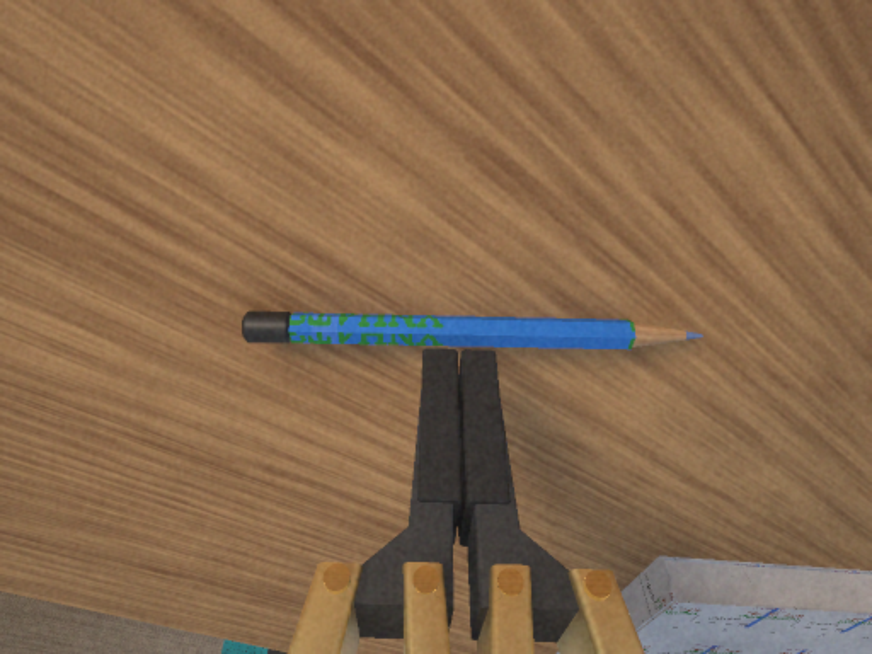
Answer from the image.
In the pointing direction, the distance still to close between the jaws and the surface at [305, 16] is 2 centimeters.
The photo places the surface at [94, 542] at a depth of 24 centimeters.
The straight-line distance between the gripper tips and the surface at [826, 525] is 21 centimeters.
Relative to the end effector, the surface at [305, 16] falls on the left.
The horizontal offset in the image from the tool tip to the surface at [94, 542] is 16 centimeters left.
